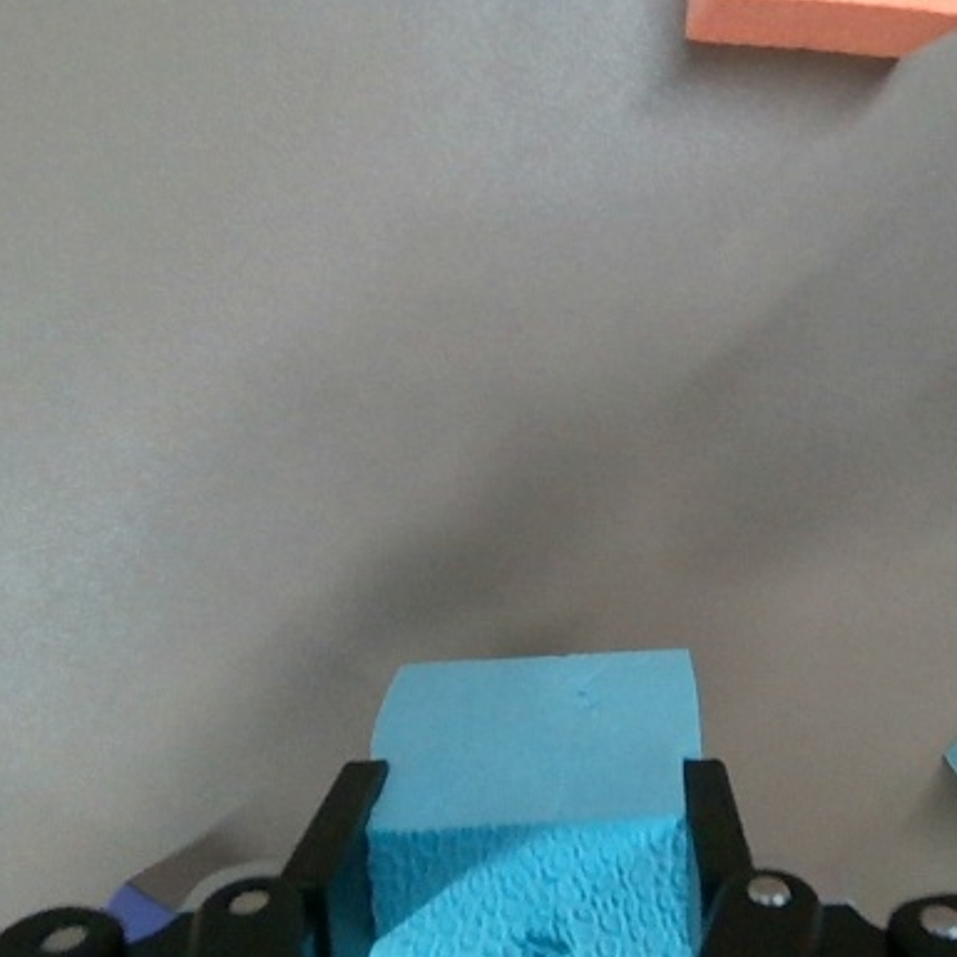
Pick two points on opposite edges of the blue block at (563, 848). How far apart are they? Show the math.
Real size ≈ 4.4 cm
Edges: (371, 848), (687, 848)
Size in the image = 687 - 371 = 316 px
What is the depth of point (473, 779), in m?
0.144
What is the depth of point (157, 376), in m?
0.277
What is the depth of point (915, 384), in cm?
28.0
